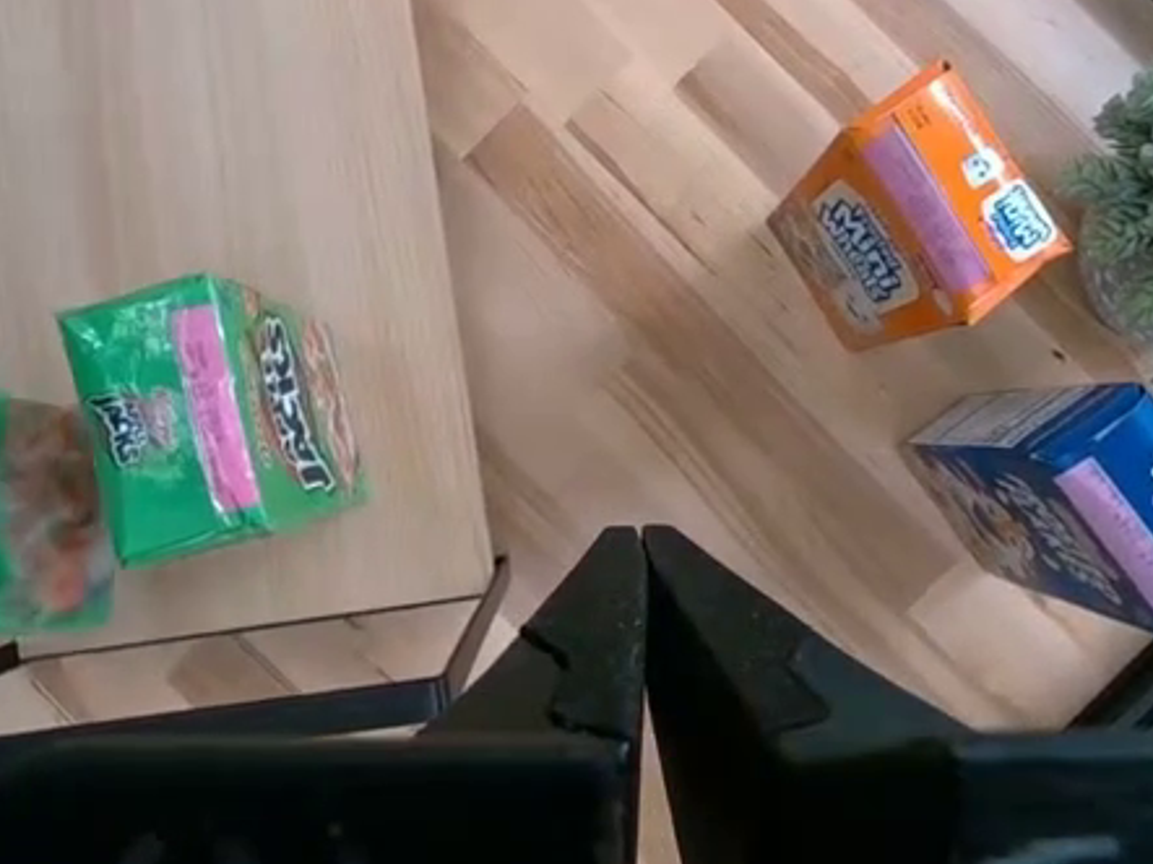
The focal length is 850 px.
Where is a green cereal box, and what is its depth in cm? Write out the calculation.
Position in the image: (201, 363)
Opposite edges: (181, 279), (245, 536)
Apparent span = √((245 - 181)² + (536 - 279)²) = 265 px
True span ≈ 7.0 cm
Depth = focal length · true span / apparent span = 850 · 7.0 / 265 = 22.5 cm
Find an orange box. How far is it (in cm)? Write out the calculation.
Position in the image: (912, 227)
Opposite edges: (847, 127), (974, 318)
Apparent span = √((974 - 847)² + (318 - 127)²) = 229 px
True span ≈ 7.2 cm
Depth = focal length · true span / apparent span = 850 · 7.2 / 229 = 26.7 cm
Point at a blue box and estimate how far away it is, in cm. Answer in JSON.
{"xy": [1068, 482], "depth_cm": 26.2}
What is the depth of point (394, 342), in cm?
34.1
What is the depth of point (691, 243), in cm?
38.6
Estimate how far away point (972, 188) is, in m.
0.258
